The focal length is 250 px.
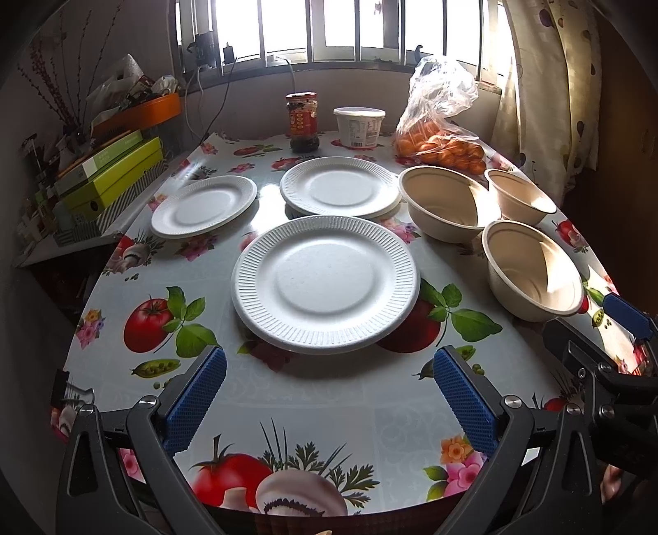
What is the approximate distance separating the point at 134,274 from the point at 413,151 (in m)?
0.539

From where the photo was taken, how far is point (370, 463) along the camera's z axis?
0.417 ft

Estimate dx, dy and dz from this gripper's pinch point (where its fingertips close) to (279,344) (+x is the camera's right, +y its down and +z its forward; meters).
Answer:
(-0.036, 0.016, 0.052)

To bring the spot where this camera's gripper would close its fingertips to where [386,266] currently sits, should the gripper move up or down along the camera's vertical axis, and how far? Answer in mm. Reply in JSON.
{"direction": "up", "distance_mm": 44}

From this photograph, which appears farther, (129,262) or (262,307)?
(129,262)

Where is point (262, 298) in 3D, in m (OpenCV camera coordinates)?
(-0.058, 0.020, 0.221)

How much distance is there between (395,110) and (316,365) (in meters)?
0.778

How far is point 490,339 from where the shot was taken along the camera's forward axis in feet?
0.601

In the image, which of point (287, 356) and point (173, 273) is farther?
point (173, 273)

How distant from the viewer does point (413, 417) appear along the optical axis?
0.147 metres

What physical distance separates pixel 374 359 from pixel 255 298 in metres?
0.114

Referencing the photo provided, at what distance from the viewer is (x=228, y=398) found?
0.160 metres

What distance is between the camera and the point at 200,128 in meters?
0.640

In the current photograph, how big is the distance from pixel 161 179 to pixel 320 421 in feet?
2.142

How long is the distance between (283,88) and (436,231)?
0.663m

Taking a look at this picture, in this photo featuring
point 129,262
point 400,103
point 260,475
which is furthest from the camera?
point 400,103

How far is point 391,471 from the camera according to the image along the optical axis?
12.2 centimetres

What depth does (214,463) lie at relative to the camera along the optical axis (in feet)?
0.407

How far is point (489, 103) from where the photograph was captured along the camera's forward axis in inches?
23.00

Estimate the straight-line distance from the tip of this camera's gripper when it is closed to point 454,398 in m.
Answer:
0.071

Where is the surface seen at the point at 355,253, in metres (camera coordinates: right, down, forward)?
(0.029, -0.023, 0.263)

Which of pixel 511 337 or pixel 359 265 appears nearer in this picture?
pixel 511 337

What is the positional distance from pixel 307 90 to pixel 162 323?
28.50 inches

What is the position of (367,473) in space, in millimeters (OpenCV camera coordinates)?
(25, 124, 122)

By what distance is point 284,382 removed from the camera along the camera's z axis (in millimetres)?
171

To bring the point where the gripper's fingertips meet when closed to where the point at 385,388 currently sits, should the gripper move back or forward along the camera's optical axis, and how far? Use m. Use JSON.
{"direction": "forward", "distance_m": 0.034}

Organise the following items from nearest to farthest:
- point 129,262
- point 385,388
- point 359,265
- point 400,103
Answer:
point 385,388
point 359,265
point 129,262
point 400,103
